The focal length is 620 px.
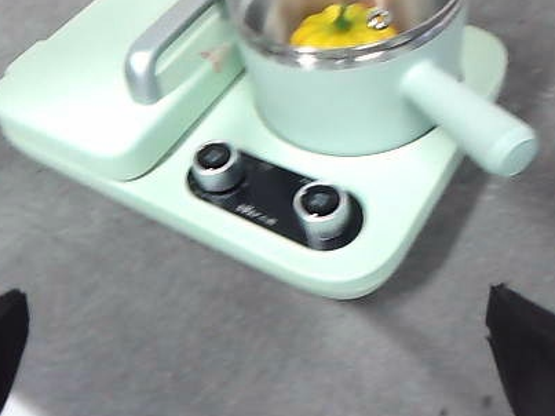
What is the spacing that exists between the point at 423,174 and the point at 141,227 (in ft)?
0.730

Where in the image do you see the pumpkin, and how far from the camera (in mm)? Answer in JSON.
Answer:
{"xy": [338, 28], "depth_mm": 420}

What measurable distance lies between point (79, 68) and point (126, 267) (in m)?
0.163

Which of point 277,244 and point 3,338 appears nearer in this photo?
point 3,338

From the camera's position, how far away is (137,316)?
44.4cm

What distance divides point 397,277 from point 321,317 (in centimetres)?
5.8

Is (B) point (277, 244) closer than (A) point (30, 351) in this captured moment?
Yes

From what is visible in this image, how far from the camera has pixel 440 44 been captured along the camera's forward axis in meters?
0.375

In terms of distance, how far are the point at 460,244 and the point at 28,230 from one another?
33.9cm

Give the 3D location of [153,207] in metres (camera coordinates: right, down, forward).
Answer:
(-0.087, 0.000, 0.434)

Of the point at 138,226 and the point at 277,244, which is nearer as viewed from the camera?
the point at 277,244

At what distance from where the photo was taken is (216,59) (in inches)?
18.55

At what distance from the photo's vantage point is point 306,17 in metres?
0.438

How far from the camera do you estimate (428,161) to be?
414 millimetres

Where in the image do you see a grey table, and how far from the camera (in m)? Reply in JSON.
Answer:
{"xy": [219, 368], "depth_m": 0.410}

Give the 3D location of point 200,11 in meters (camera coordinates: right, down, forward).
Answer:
(-0.057, -0.146, 0.452)

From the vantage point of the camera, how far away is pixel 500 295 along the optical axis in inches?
4.85

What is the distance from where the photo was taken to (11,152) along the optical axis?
0.572 m

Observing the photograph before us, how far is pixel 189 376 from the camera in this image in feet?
1.345
